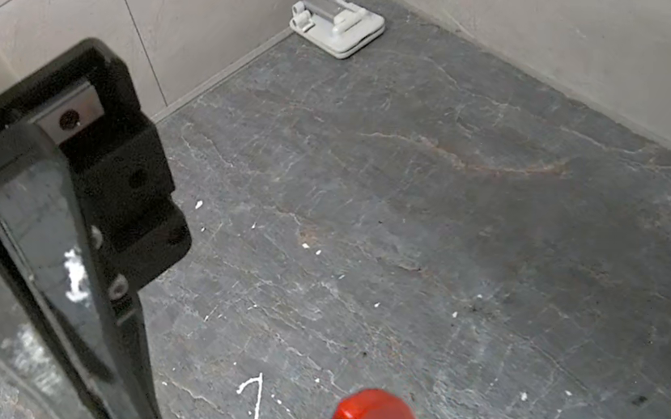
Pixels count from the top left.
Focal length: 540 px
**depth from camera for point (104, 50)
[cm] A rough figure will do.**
14 centimeters

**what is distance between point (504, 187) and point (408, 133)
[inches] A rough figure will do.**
4 inches

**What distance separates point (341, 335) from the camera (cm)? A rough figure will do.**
46 centimeters

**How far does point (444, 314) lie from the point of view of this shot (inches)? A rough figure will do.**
18 inches

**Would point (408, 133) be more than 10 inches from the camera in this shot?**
Yes

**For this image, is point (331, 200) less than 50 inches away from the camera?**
Yes

